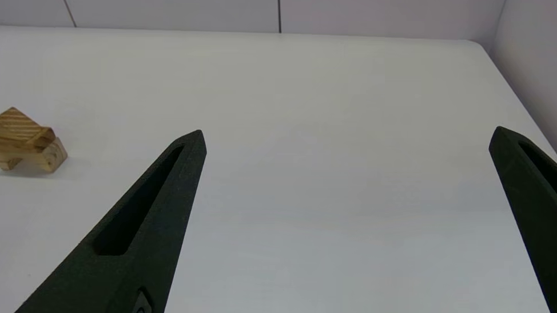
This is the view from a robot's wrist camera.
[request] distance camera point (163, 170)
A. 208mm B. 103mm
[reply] B
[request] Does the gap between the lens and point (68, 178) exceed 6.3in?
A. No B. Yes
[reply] B
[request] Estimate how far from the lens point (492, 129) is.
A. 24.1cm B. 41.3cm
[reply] B
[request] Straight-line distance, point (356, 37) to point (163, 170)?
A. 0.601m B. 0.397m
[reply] A
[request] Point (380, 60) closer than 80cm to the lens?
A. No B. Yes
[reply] B
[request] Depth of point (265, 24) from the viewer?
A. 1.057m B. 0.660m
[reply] B
